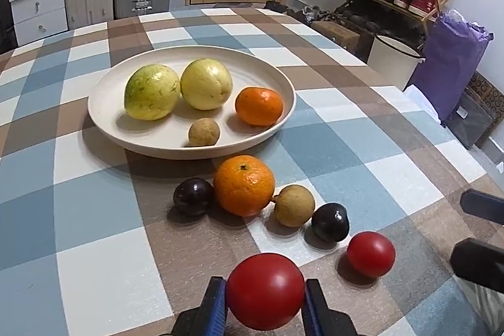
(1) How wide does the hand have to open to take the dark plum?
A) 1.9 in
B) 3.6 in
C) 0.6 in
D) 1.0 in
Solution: D) 1.0 in
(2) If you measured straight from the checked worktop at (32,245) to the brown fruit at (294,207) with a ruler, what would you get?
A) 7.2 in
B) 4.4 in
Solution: A) 7.2 in
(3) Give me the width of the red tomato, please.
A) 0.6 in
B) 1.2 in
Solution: B) 1.2 in
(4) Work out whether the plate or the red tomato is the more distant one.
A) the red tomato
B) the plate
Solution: B) the plate
